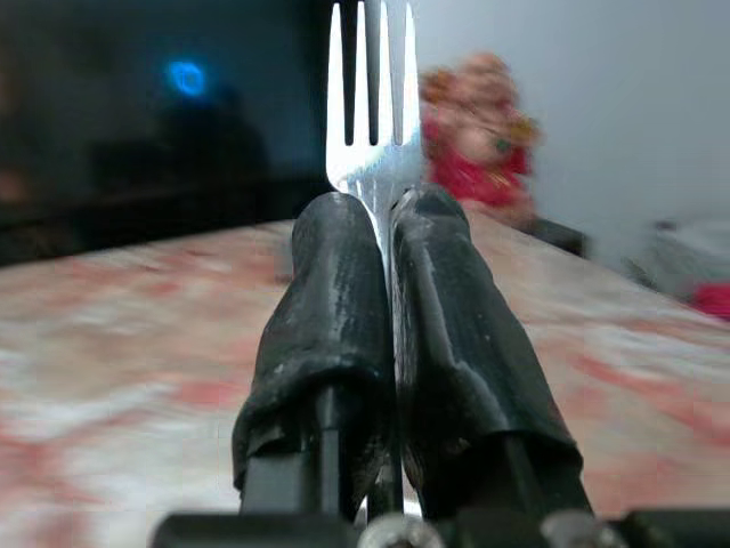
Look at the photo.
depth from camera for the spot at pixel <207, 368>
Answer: The depth is 0.417 meters.
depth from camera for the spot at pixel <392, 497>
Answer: The depth is 0.081 meters.
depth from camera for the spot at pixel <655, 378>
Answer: The depth is 0.362 meters.
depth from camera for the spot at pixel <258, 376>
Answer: The depth is 0.075 meters.
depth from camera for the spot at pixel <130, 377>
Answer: The depth is 0.413 meters.
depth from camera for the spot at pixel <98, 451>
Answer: The depth is 0.324 meters.
